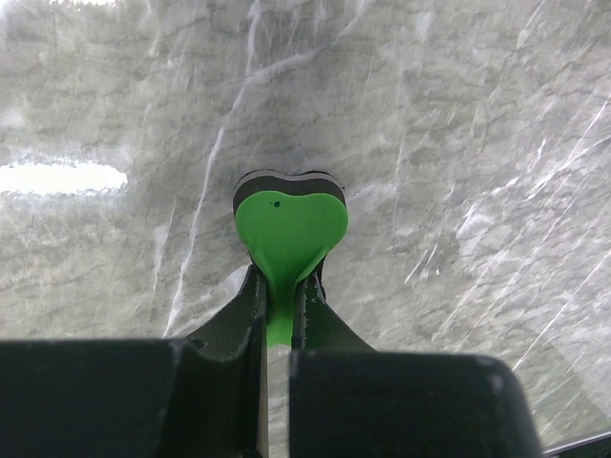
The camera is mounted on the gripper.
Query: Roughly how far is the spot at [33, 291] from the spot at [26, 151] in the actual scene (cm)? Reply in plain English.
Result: The spot at [33, 291] and the spot at [26, 151] are 6.2 centimeters apart.
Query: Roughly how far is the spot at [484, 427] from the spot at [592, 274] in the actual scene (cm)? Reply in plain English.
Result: The spot at [484, 427] and the spot at [592, 274] are 32.4 centimeters apart.
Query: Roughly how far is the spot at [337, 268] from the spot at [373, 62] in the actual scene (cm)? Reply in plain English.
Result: The spot at [337, 268] and the spot at [373, 62] are 10.3 centimeters apart.
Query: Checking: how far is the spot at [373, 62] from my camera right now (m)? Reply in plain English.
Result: In camera coordinates, the spot at [373, 62] has a depth of 0.156 meters.
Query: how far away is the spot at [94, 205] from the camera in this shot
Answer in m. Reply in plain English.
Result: The distance between the lens and the spot at [94, 205] is 0.150 meters.
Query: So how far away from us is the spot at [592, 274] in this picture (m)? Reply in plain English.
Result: From the viewpoint of this photo, the spot at [592, 274] is 0.279 meters away.
